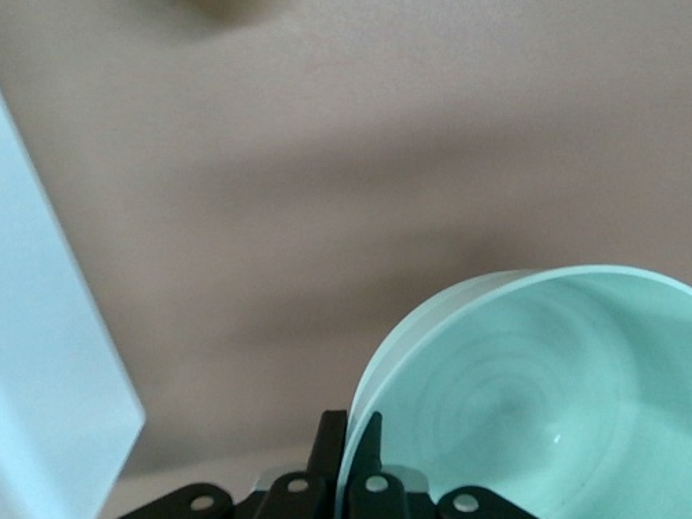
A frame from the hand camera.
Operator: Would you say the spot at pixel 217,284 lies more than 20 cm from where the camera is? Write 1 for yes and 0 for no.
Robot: 1
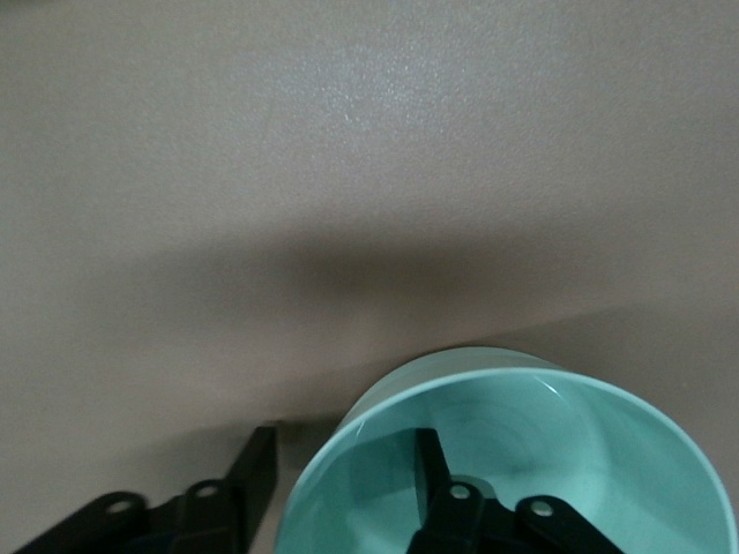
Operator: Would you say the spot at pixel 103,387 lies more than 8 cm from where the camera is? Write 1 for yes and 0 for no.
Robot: 1
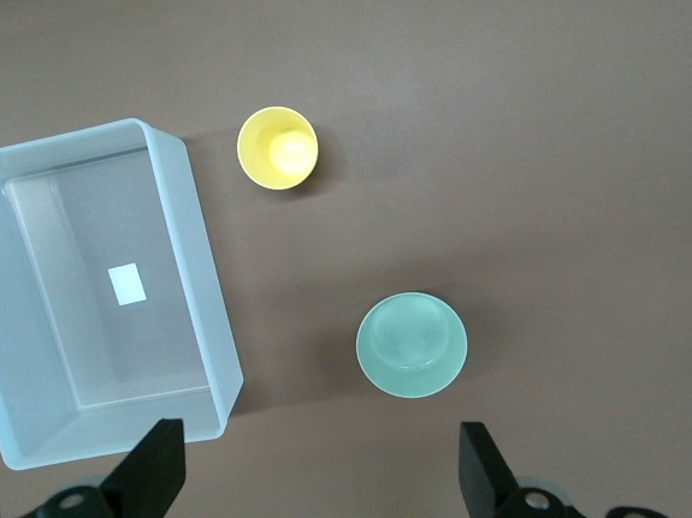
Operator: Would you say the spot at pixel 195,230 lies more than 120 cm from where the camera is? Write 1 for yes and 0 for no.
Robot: 0
